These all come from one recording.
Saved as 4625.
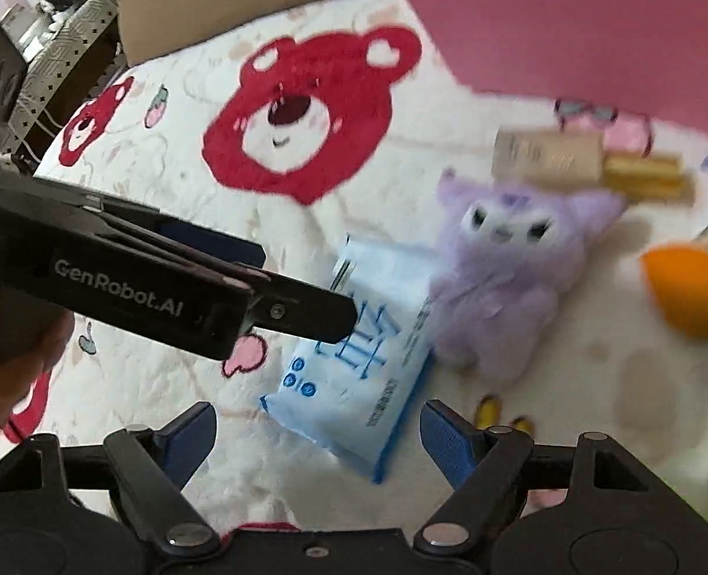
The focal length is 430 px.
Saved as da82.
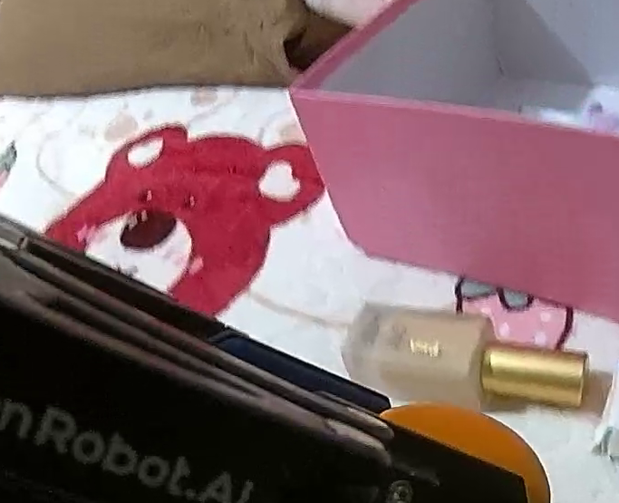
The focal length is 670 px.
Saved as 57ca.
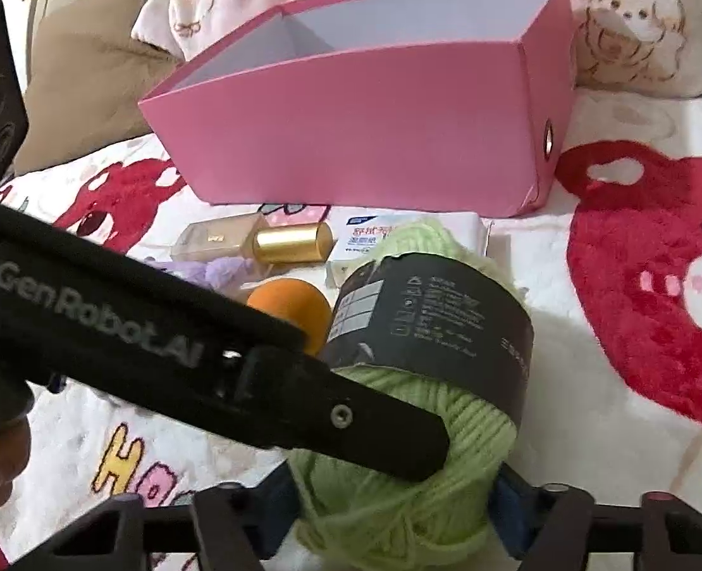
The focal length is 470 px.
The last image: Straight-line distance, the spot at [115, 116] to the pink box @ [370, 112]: 520 mm.
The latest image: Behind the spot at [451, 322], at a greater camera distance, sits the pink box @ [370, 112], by 125 mm.
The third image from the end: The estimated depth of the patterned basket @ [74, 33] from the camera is 1036 mm.
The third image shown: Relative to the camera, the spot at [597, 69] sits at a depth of 340 mm.
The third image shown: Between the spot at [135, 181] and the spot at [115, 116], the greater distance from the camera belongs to the spot at [115, 116].
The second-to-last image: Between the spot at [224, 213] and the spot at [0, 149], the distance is 404 mm.
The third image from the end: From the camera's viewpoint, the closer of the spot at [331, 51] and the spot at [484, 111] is the spot at [484, 111].
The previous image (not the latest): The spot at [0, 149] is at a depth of 720 mm.
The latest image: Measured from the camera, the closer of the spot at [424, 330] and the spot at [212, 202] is the spot at [424, 330].
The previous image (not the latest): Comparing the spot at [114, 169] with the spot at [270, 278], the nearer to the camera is the spot at [270, 278].
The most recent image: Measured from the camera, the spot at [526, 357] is 132 mm away.
